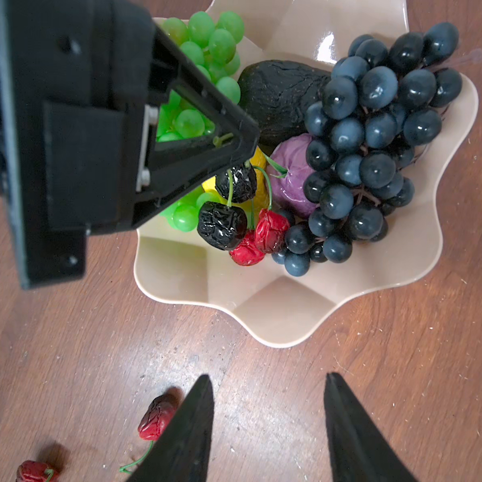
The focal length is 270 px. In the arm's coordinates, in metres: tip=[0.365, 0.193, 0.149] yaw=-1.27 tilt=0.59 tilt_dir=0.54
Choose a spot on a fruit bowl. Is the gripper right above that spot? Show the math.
Fruit bowl: pixel (280, 307)
Spot straight below the gripper: (286, 336)
Error right in the image ≈ -0.005 m
Error up in the image ≈ 0.014 m
Image right, in the arm's axes = (cos(yaw), sin(yaw)) = (cos(-1.27), sin(-1.27)) = (0.296, -0.955)
Image up, in the arm's axes = (-sin(yaw), cos(yaw)) = (0.955, 0.296)
Move = error right × image right + error up × image up = -0.005 × (0.296, -0.955) + 0.014 × (0.955, 0.296) = (0.012, 0.009) m
Target = tip + move = (0.365, 0.193) + (0.012, 0.009) = (0.377, 0.202) m
Distance to move = √(0.012² + 0.009²) = 0.015 m
Lined up (within 0.02 m)? 0.015 < 0.02, so yes
